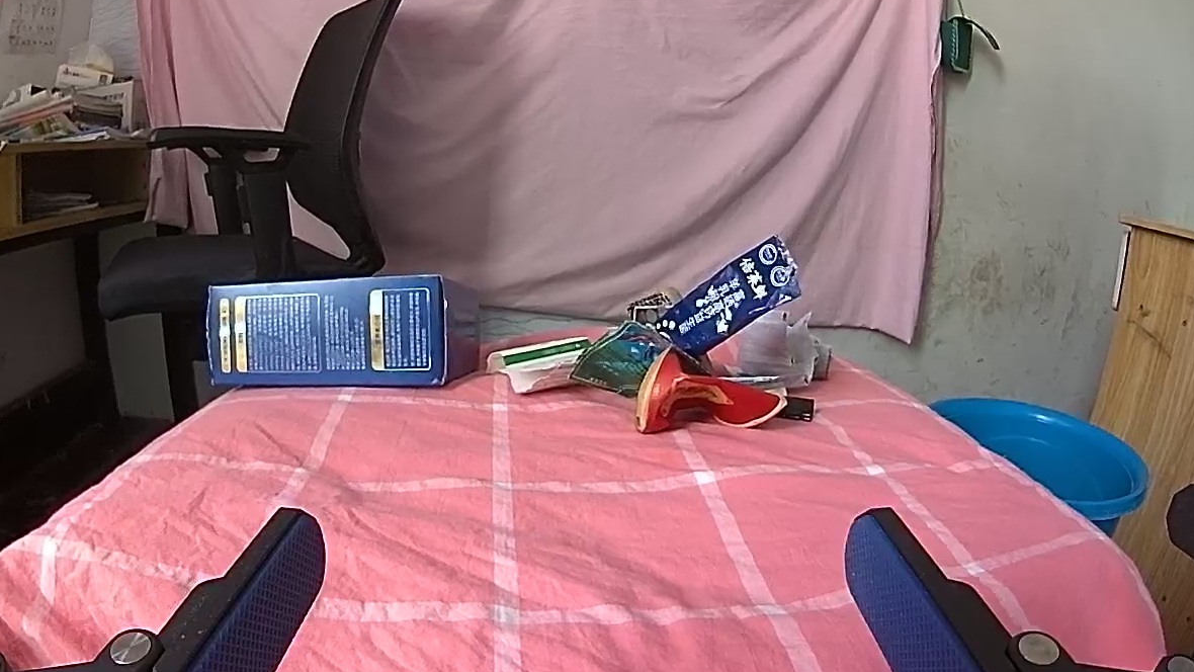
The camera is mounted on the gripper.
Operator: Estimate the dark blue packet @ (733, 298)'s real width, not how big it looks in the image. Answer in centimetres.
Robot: 3.8 centimetres
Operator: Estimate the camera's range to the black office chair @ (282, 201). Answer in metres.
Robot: 0.741 metres
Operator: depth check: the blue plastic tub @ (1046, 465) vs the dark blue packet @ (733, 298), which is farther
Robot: the blue plastic tub
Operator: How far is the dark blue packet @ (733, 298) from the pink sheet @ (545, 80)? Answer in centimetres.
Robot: 97.6 centimetres
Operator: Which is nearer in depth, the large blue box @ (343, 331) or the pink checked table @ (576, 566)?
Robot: the pink checked table
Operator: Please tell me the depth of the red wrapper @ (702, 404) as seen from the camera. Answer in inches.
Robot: 14.3 inches
